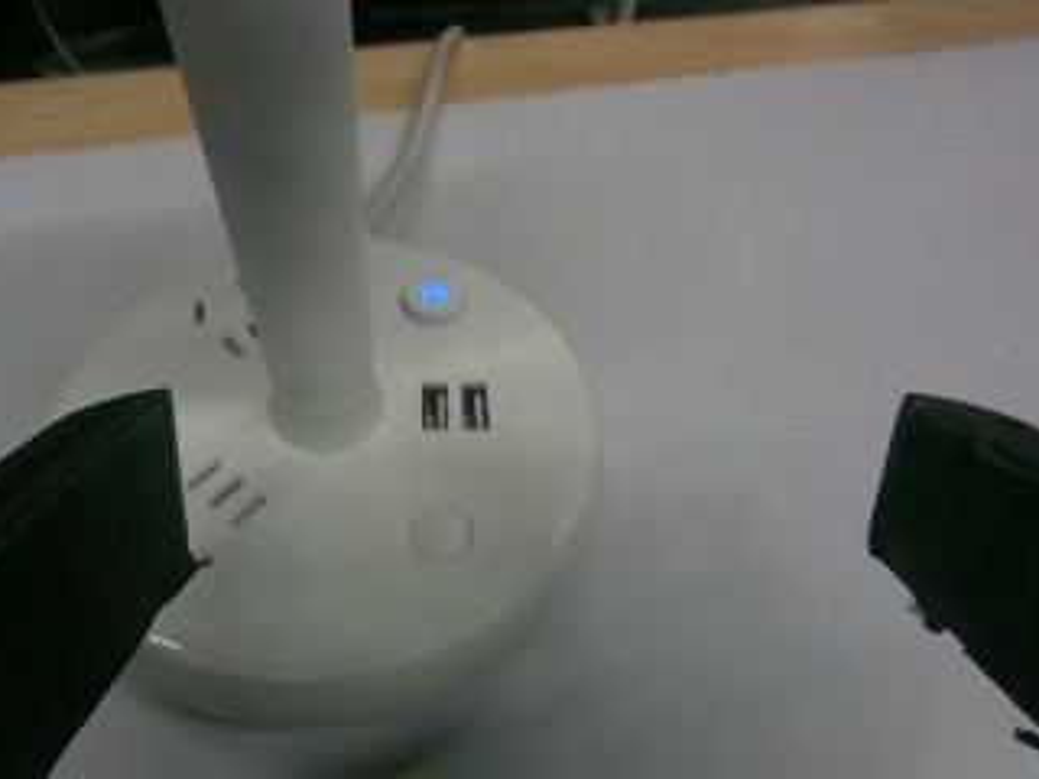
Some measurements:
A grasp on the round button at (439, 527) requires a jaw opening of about 0.5 inches.
